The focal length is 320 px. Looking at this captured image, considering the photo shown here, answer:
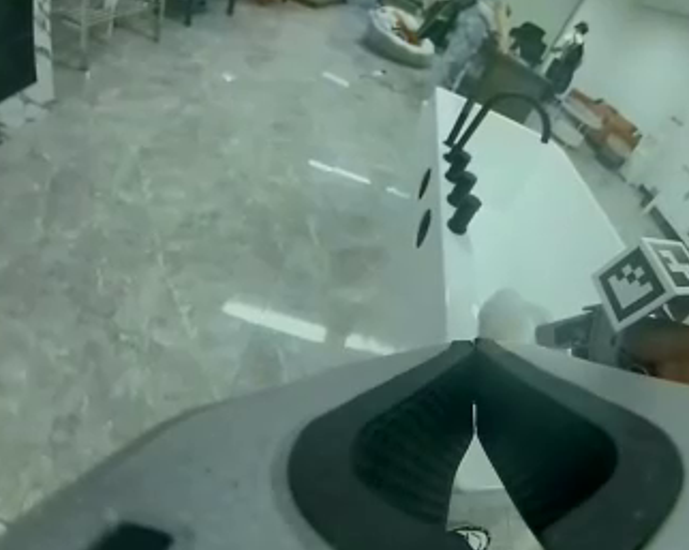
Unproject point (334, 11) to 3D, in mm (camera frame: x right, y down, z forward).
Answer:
(-397, -3541, 3671)

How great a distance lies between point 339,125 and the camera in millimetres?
1852

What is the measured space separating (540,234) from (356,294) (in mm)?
834

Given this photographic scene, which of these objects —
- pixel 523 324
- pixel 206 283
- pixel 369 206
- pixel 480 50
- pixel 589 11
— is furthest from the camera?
pixel 589 11

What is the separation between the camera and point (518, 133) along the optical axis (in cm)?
127.6

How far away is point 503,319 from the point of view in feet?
1.304

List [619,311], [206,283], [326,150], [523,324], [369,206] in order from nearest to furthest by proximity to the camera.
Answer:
[619,311], [523,324], [206,283], [369,206], [326,150]

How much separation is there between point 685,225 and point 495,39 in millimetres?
2654

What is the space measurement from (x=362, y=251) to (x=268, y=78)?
1.481 m

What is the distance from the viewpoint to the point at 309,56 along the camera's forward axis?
2.392 m

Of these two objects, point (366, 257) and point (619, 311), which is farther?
point (366, 257)

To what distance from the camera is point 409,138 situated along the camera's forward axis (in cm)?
199.8

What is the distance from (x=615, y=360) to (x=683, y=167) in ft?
12.324

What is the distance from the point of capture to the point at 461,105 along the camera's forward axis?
49.60 inches

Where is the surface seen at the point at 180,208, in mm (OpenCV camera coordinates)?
(-612, -214, 1217)

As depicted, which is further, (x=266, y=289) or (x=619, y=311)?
(x=266, y=289)

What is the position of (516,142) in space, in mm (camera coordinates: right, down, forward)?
(800, -617, 1298)

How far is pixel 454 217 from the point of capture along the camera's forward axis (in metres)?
0.652

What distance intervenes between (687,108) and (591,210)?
3.839 metres

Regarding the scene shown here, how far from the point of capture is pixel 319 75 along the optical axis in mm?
2206

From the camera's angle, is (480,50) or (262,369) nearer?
(262,369)

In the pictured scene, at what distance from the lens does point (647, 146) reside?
8.747 feet

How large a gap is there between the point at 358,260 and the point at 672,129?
421.2cm
